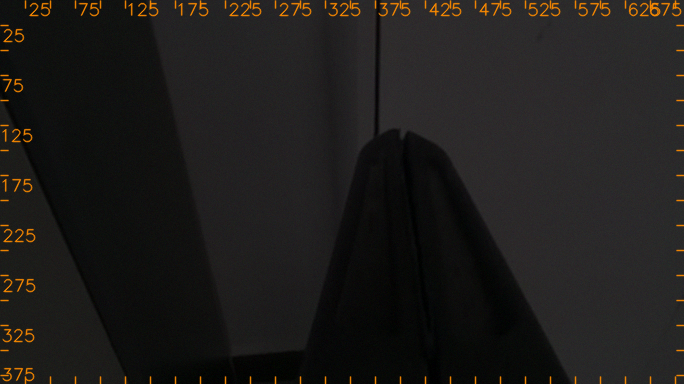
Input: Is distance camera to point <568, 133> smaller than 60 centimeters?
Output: yes
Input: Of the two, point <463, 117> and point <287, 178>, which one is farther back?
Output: point <287, 178>
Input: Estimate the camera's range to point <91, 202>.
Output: approximately 42.3 centimeters
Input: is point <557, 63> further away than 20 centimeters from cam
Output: yes
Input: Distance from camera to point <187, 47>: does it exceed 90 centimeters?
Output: no
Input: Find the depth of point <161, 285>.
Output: approximately 57.8 centimeters
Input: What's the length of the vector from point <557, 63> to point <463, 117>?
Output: approximately 6.2 centimeters
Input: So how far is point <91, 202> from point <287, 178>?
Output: approximately 31.6 centimeters
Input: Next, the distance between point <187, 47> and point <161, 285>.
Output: approximately 23.7 centimeters
